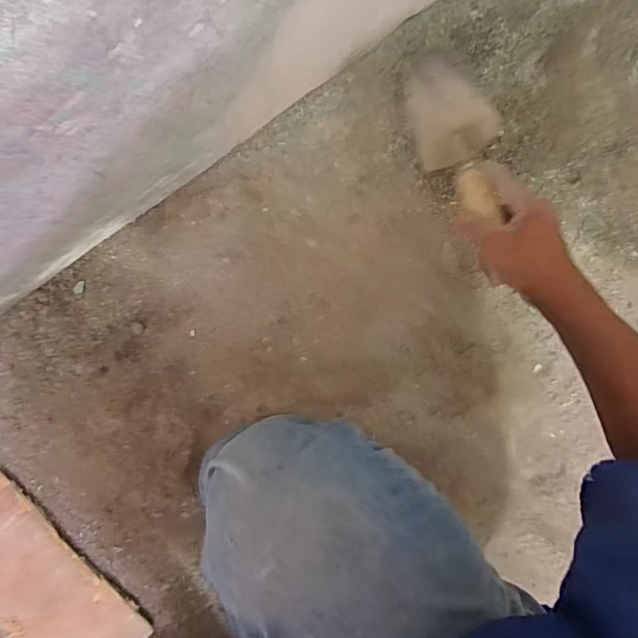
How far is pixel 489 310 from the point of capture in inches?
24.10

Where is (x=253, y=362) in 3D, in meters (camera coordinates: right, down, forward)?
(-0.090, 0.057, 0.584)

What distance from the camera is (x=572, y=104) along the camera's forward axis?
594mm

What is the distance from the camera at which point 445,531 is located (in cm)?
31.3

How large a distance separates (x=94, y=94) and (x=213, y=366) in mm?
389

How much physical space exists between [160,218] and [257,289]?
0.150 m

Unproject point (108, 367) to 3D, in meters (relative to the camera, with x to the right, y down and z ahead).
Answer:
(-0.277, 0.063, 0.558)

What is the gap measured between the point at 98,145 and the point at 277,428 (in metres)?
0.230

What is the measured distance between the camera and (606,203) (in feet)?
1.996

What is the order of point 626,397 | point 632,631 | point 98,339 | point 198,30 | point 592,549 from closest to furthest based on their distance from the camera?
point 632,631, point 198,30, point 592,549, point 626,397, point 98,339

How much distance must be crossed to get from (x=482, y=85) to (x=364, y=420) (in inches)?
17.61

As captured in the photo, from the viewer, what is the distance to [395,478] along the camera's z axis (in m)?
0.299

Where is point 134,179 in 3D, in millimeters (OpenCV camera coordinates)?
(-175, -131, 404)

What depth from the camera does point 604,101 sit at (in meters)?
0.598

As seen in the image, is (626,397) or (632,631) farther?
(626,397)

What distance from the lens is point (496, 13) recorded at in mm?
564

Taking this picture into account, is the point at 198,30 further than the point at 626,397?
No

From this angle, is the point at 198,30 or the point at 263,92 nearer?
the point at 198,30

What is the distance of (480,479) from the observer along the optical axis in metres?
0.652

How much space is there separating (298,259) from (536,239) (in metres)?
0.264

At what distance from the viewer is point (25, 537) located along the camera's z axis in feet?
1.847

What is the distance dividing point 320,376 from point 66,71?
45.7 centimetres

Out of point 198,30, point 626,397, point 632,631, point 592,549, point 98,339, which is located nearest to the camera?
point 632,631
